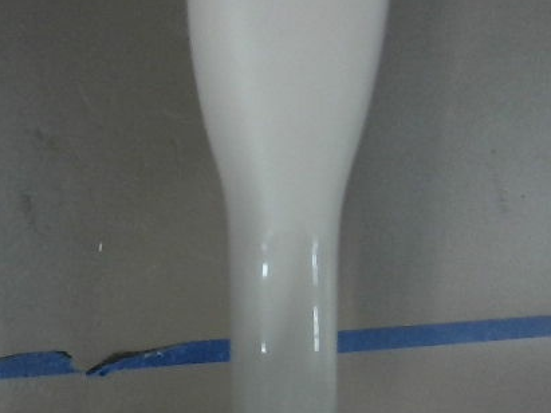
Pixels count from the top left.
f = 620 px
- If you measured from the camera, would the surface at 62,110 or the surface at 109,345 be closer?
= surface at 62,110
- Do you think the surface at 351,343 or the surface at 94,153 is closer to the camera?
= surface at 94,153
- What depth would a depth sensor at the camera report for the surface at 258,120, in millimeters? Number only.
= 140
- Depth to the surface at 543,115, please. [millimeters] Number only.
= 219
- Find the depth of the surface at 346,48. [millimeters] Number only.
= 143
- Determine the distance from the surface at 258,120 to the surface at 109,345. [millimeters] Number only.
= 117
